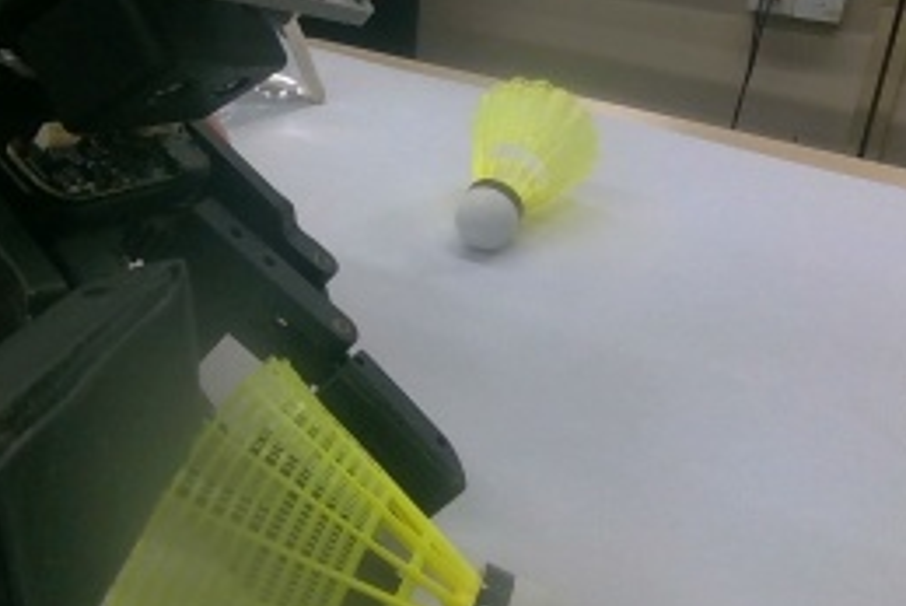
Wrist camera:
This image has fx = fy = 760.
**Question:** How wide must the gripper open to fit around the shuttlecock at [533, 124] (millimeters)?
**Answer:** 48

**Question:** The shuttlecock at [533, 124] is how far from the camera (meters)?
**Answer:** 0.345

